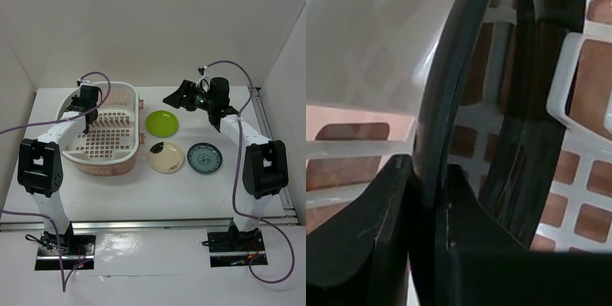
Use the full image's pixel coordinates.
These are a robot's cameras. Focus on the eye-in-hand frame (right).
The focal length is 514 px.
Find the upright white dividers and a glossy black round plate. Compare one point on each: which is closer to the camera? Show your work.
Upright white dividers: pixel (566, 77), depth ~ 20.7 cm
Glossy black round plate: pixel (512, 84), depth ~ 17.7 cm
Compare the depths: 17.7 < 20.7
Closer: glossy black round plate
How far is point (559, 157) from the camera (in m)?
0.250
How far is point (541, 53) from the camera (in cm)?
19.0
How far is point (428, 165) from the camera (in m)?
0.107
